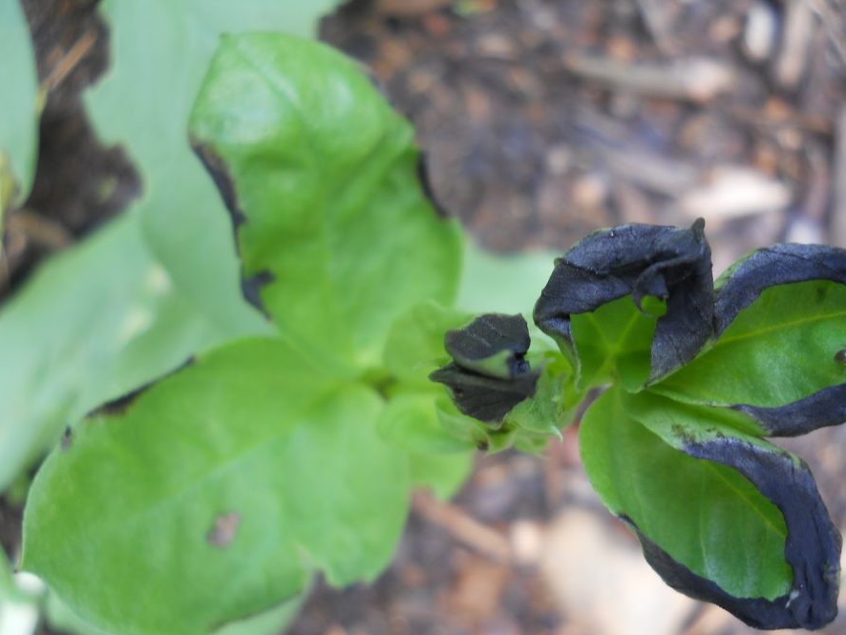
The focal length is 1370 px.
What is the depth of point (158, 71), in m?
0.24
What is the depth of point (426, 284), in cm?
21.5
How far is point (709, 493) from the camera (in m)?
0.17
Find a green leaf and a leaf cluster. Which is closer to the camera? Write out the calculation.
Green leaf: at (216, 497), depth ≈ 19.9 cm
Leaf cluster: at (714, 399), depth ≈ 16.8 cm
Compare the depths: 16.8 < 19.9
Closer to the camera: leaf cluster
